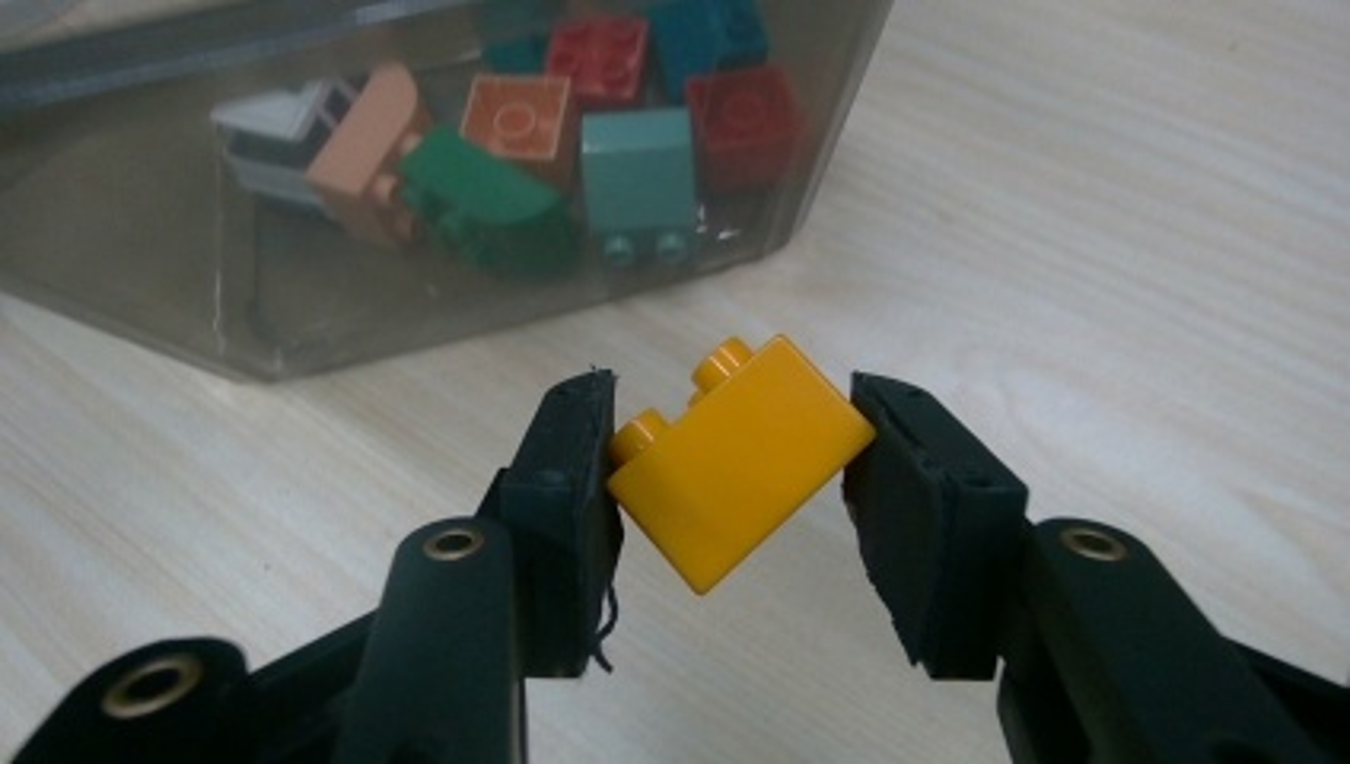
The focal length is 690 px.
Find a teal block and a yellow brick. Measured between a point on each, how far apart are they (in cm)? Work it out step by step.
Teal block: at (635, 141), depth ≈ 14.4 cm
Yellow brick: at (717, 472), depth ≈ 8.7 cm
Offset in the image plane ≈ 6.3 cm
Depth offset = 14.4 − 8.7 = 5.7 cm
Total distance = √(offset in the image plane² + depth offset²) = √(6.3² + 5.7²) = 8.5 cm
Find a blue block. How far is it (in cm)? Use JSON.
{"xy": [711, 36], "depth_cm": 12.3}
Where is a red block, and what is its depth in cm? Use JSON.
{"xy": [746, 119], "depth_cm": 14.9}
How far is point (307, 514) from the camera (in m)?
0.20
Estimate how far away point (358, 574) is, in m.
0.20
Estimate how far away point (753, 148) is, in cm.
15.9
